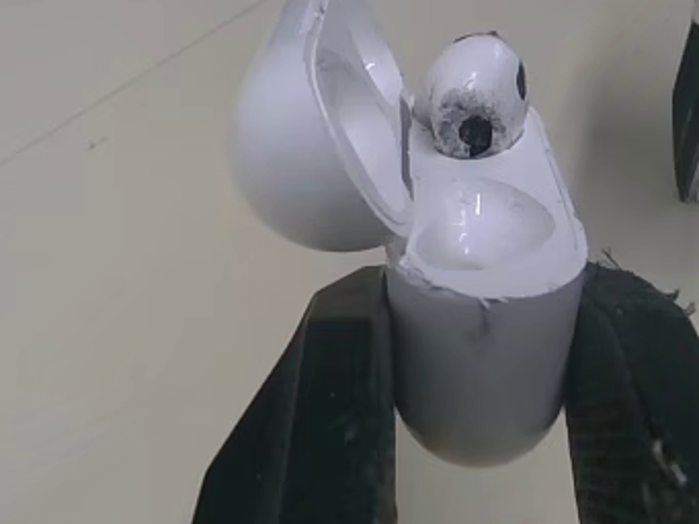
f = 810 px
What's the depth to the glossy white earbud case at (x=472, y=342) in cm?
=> 8 cm
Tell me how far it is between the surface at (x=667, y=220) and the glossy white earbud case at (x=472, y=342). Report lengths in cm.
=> 23 cm
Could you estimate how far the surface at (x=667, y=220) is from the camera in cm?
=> 28 cm
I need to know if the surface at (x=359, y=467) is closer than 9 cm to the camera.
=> yep
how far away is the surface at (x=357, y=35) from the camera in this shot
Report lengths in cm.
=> 9 cm
